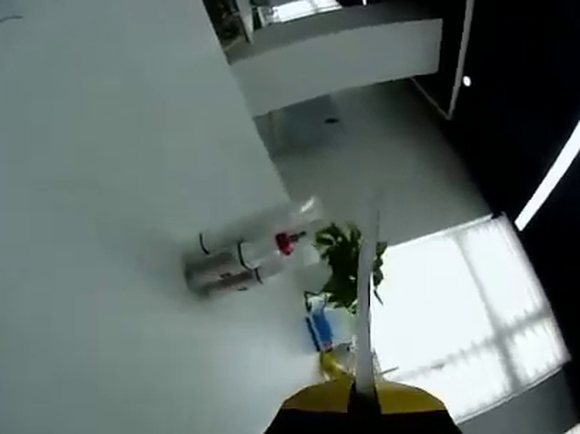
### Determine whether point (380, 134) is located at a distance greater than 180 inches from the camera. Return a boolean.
false

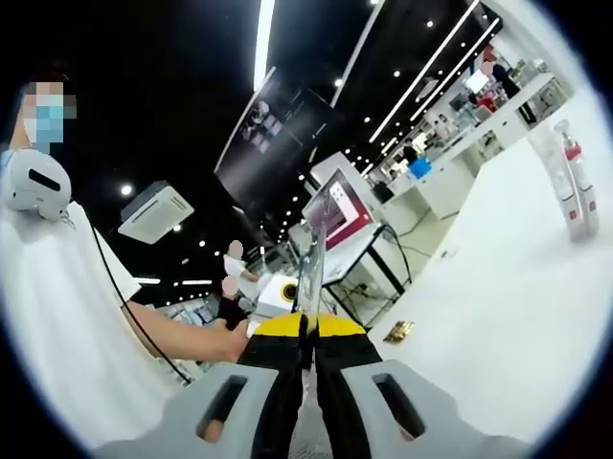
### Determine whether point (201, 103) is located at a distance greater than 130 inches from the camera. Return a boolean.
false

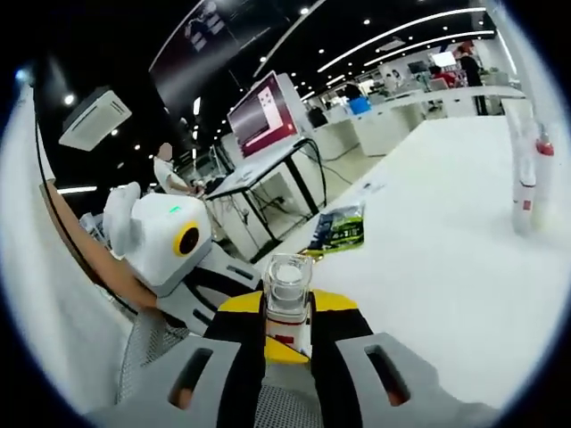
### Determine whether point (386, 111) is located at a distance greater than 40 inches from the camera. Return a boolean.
true

